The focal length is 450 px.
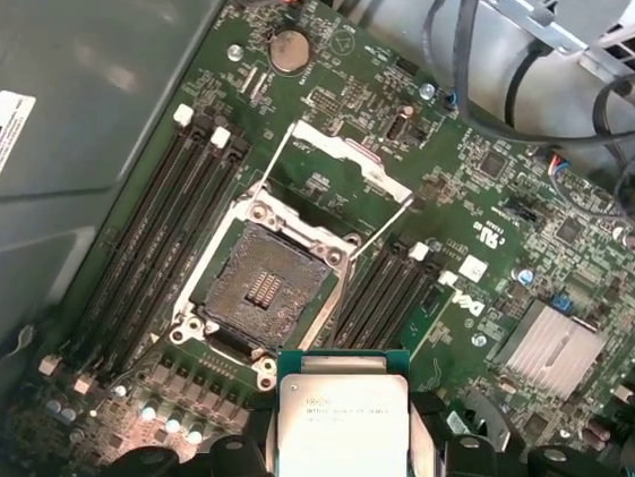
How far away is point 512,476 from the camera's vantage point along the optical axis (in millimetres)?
102

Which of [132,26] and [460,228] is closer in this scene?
[132,26]

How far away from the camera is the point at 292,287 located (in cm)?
24.5

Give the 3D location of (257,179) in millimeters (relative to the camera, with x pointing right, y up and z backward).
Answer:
(-32, 32, -240)

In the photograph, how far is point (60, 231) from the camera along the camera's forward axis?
201 millimetres

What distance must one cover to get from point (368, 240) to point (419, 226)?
0.03 meters

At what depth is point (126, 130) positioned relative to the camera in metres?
0.21

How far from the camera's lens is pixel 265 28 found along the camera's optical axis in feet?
0.75

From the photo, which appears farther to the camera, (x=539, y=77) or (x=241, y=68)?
(x=539, y=77)

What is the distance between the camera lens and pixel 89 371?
23.9 cm

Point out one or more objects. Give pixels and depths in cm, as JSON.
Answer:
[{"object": "empty socket", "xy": [265, 287], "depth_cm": 24.5}]

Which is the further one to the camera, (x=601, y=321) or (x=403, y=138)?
(x=601, y=321)

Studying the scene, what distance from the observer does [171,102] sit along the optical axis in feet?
0.77

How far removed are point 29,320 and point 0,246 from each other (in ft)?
0.30

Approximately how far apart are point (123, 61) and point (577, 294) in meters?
0.26

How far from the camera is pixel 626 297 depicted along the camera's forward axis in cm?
26.0

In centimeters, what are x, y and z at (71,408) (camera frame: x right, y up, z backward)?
(-13.8, -9.6, -25.0)

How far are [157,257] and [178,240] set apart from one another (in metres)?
0.01
